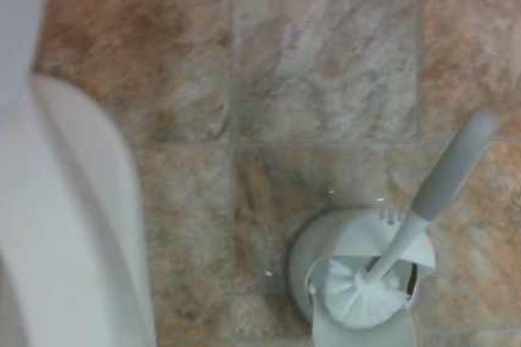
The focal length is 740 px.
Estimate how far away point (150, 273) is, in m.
0.77
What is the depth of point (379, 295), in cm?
67.0
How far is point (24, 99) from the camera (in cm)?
39.9
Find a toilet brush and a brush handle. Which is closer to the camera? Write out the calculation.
Toilet brush: pixel (361, 298), depth: about 67.1 cm
Brush handle: pixel (439, 190), depth: about 42.5 cm
Comparison: 42.5 < 67.1
Closer to the camera: brush handle
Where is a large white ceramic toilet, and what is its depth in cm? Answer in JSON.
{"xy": [33, 337], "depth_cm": 38.2}
